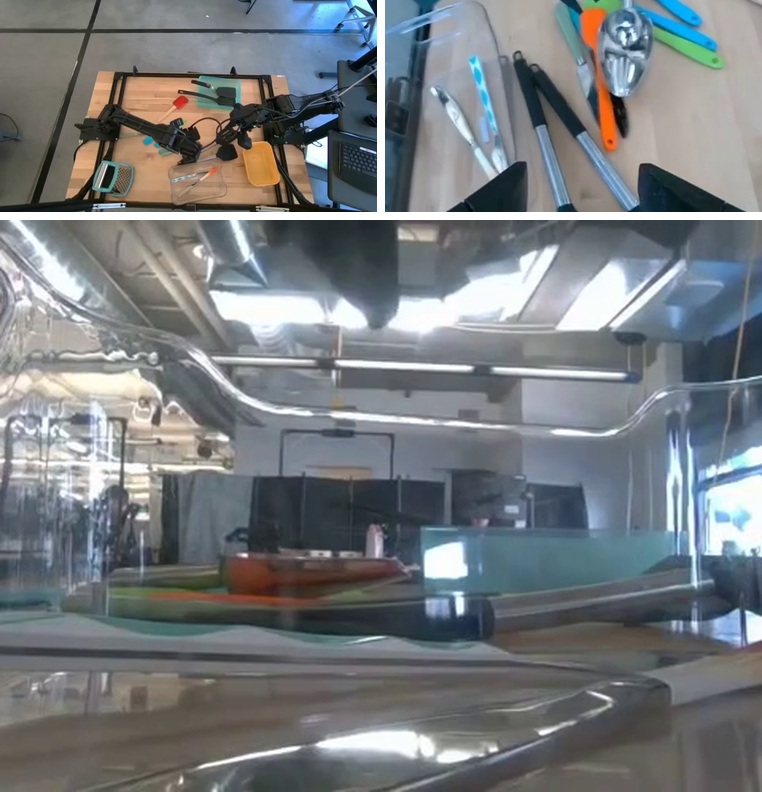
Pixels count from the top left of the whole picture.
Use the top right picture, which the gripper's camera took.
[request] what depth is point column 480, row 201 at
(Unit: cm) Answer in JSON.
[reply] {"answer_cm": 7.2}
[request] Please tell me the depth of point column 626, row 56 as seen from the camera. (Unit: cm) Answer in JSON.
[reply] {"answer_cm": 38.0}
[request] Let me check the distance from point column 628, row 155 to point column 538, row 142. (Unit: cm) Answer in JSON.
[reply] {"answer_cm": 11.2}
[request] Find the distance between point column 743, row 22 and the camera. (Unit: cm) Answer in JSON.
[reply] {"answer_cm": 40.8}
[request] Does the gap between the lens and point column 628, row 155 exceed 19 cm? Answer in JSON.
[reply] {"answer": true}
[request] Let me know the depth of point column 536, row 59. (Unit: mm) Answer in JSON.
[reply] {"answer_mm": 444}
